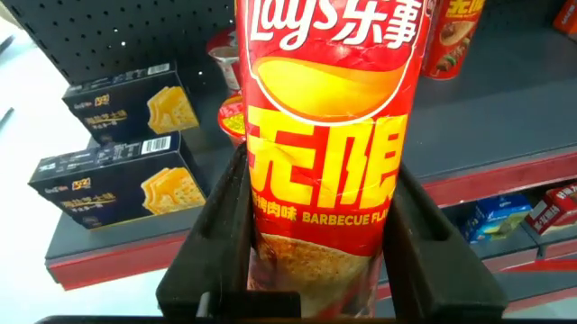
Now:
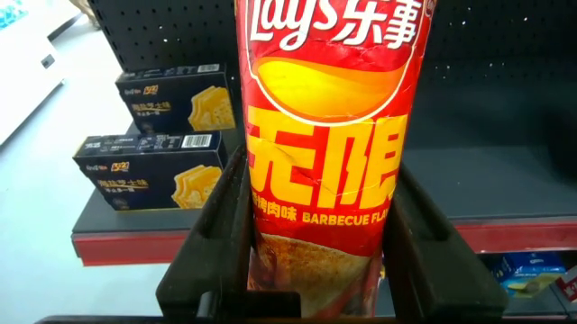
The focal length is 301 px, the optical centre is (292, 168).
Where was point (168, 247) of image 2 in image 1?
[148, 257]
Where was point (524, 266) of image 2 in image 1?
[495, 211]
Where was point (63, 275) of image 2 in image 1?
[53, 305]
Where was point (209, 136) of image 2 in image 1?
[168, 138]
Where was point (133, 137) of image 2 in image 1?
[90, 151]
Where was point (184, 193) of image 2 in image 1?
[155, 199]
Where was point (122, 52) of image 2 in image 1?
[64, 65]
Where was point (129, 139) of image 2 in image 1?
[85, 154]
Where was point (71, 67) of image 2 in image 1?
[18, 89]
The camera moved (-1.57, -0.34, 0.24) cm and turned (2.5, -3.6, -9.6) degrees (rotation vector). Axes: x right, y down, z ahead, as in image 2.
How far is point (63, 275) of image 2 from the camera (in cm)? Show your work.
Match in image 1: (53, 305)
Lens distortion: small
Corrected for the turn = (53, 305) rotated by (-2.5, 3.6, 9.6) degrees = (59, 275)
Disparity in x = 59 − 63 = -4 px, too small to triangulate
Depth by eye ≈ 129.1 cm
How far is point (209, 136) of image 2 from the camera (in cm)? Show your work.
Match in image 1: (168, 138)
Lens distortion: small
Corrected for the turn = (168, 138) rotated by (-2.5, 3.6, 9.6) degrees = (195, 134)
Disparity in x = 195 − 209 = -14 px
Pixels from centre = 195 − 292 = -97 px
Depth = (focal length × move right − pixels from centre × move ahead) / disparity = (301 × (-1.57) − (-97) × 0.24) / (-14) = (-472.57 − (-23.28)) / (-14) = -449.29 / (-14) = 32.1 cm
